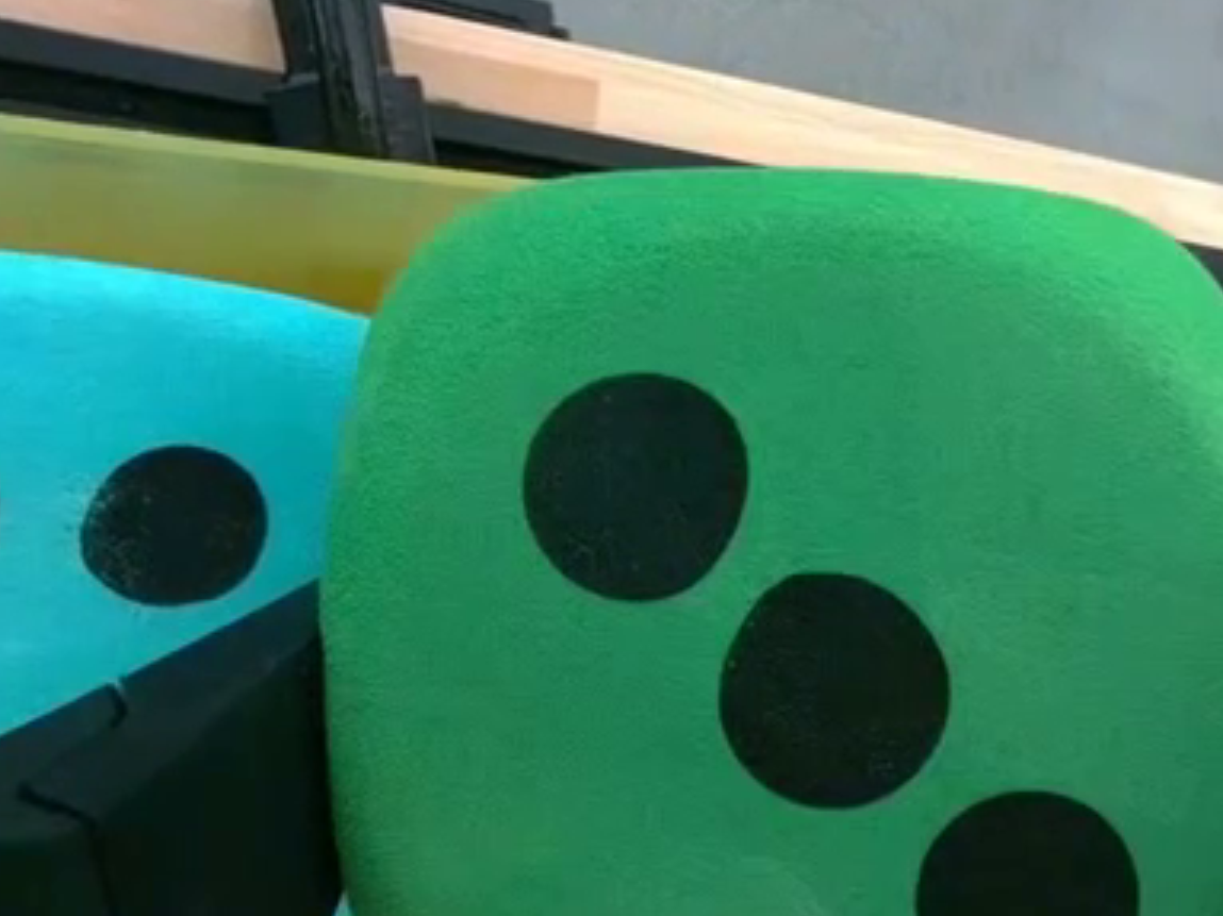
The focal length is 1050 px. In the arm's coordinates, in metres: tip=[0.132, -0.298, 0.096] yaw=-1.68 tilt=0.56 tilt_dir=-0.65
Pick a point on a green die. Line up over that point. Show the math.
Green die: at (812, 556)
Where the gripper would land: (812, 609)
Error right in the picture ≈ -0.013 m
Error up in the picture ≈ 0.006 m
Picture right, in the arm's axes = (cos(yaw), sin(yaw)) = (cos(-1.68), sin(-1.68)) = (-0.109, -0.994)
Picture up, in the arm's axes = (-sin(yaw), cos(yaw)) = (0.994, -0.109)
Move = error right × picture right + error up × picture up = -0.013 × (-0.109, -0.994) + 0.006 × (0.994, -0.109) = (0.007, 0.012) m
New position = tip + move = (0.132, -0.298) + (0.007, 0.012) = (0.139, -0.286) m
Length of the move = √(0.007² + 0.012²) = 0.014 m
Lined up before the move (within 0.02 m)? 0.014 < 0.02, so yes
